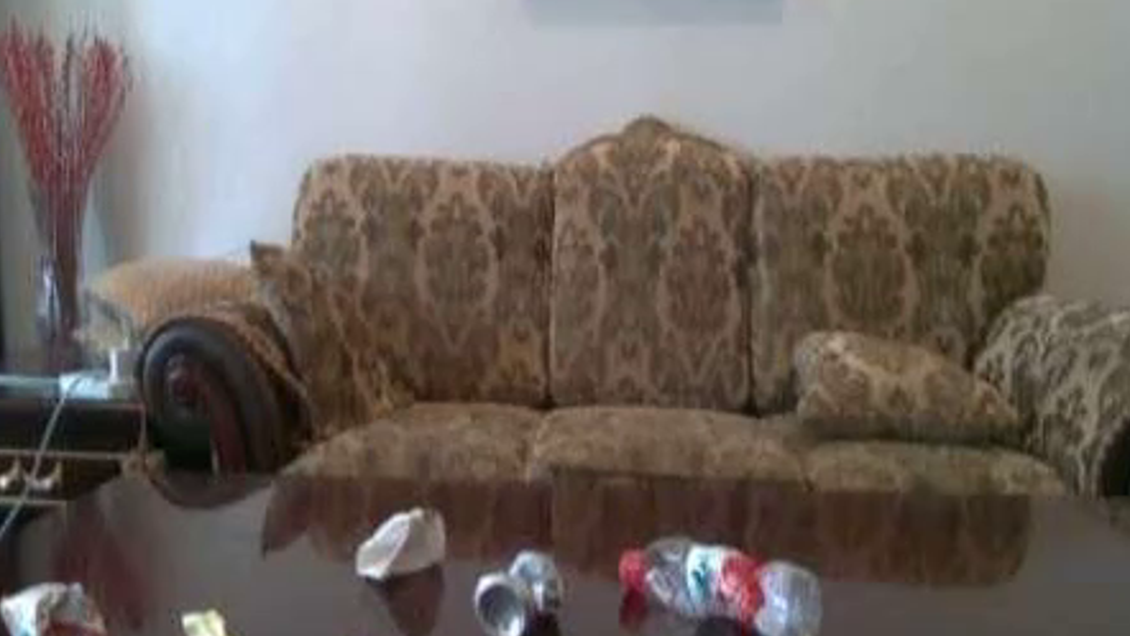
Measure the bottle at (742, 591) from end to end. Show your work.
Physical span ≈ 21.0 cm
Endpoints: (628, 553), (820, 617)
Span in pixels = √((820 - 628)² + (617 - 553)²) = 202 px
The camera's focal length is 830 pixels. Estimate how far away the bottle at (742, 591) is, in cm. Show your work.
Depth = focal length · physical span / span in pixels = 830 · 21.0 / 202 = 86.3 cm
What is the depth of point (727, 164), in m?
2.250
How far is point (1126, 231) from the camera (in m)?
2.341
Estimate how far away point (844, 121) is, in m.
2.418
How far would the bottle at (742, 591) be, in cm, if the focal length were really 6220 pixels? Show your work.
Depth = focal length · physical span / span in pixels = 6220 · 21.0 / 202 = 646.6 cm
